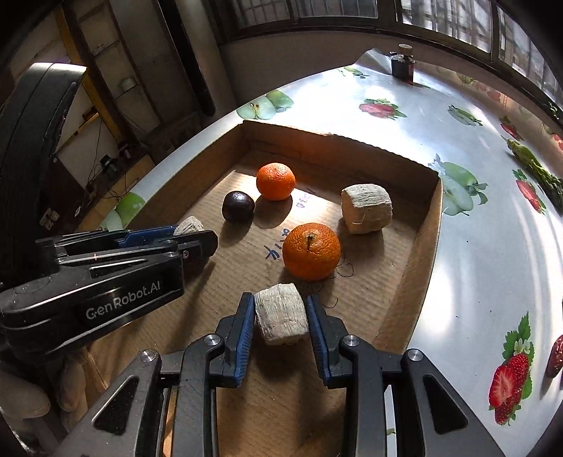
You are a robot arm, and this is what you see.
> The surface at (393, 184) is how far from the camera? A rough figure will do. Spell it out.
Fifteen centimetres.
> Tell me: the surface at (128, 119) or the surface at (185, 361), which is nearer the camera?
The surface at (185, 361).
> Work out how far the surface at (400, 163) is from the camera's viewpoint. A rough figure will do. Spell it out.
Fourteen centimetres.
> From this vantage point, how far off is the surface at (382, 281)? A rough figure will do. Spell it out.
Thirteen centimetres.
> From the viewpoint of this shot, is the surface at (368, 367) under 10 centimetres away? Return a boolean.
True
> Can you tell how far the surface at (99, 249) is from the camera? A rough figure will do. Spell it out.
Eleven centimetres.
